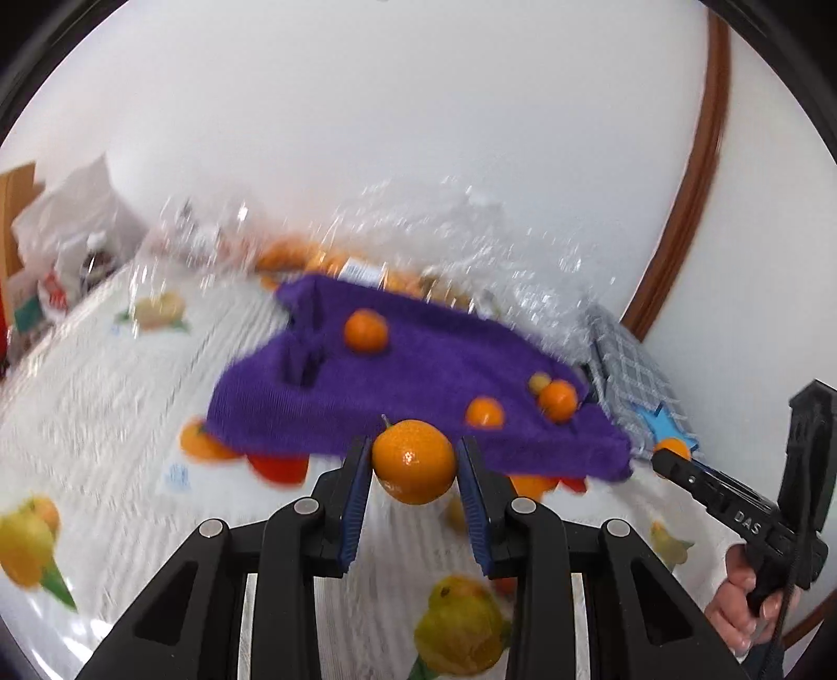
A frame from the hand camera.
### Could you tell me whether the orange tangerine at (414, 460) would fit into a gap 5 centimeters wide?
Yes

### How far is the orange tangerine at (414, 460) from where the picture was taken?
11.0 centimeters

